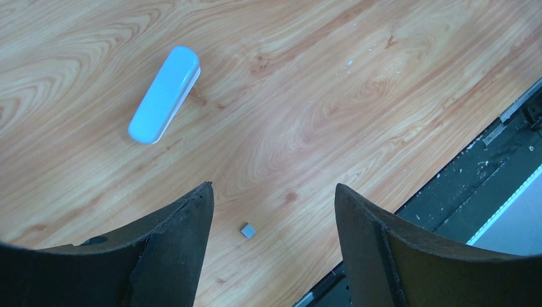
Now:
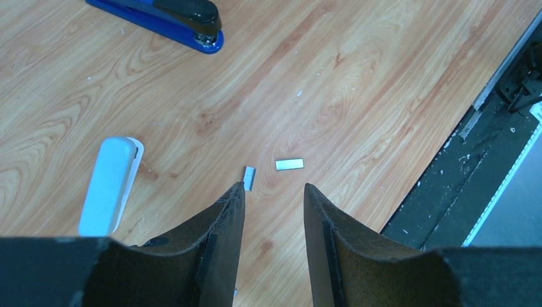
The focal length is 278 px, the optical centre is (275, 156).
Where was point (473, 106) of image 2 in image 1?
[499, 118]
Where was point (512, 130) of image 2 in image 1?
[531, 148]
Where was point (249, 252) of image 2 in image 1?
[274, 198]
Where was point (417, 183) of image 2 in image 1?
[437, 175]
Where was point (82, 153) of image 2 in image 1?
[141, 62]
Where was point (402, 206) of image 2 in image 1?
[420, 193]
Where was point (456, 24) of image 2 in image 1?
[499, 39]
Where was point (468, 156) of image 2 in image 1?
[486, 162]
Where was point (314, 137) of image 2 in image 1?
[355, 106]
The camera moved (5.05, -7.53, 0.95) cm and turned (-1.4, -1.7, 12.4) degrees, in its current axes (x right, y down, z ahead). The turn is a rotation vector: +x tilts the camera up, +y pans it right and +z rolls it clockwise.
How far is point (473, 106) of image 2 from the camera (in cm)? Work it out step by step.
Match in image 1: (499, 118)
Lens distortion: small
Corrected for the turn = (499, 118) rotated by (1.4, 1.7, -12.4) degrees = (500, 60)
Parallax in y = 60 - 106 = -46 px
Pixels from centre = 60 - 156 = -96 px
Depth = (focal length · move down - pixels from centre · move ahead) / parallax = (278 · (-7.53) - (-96) · 0.95) / (-46) = (-2093.34 - (-91.2)) / (-46) = -2002.14 / (-46) = 43.5 cm
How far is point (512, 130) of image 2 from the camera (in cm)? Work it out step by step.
Match in image 1: (531, 148)
Lens distortion: small
Corrected for the turn = (531, 148) rotated by (1.4, 1.7, -12.4) degrees = (539, 83)
Parallax in y = 83 - 130 = -47 px
Pixels from centre = 83 - 156 = -73 px
Depth = (focal length · move down - pixels from centre · move ahead) / parallax = (278 · (-7.53) - (-73) · 0.95) / (-47) = (-2093.34 - (-69.35)) / (-47) = -2023.99 / (-47) = 43.1 cm
